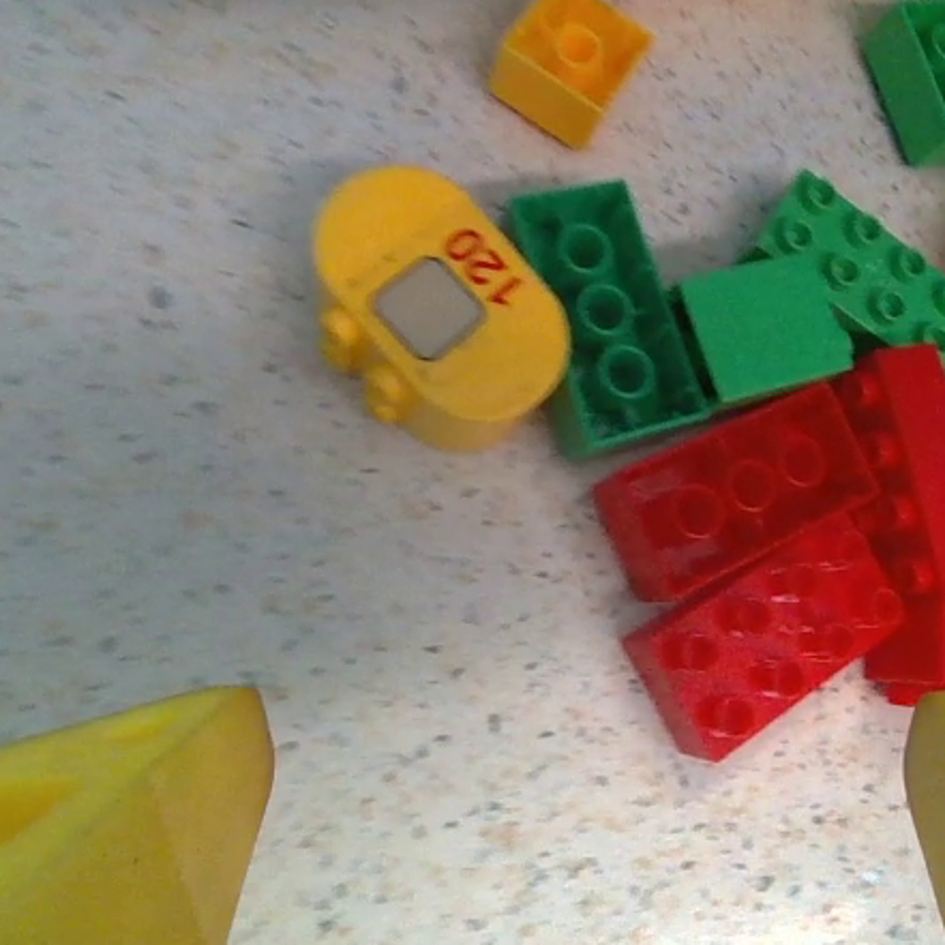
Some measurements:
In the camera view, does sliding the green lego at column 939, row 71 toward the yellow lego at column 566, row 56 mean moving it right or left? left
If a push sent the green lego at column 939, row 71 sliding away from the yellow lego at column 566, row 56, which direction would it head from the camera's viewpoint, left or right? right
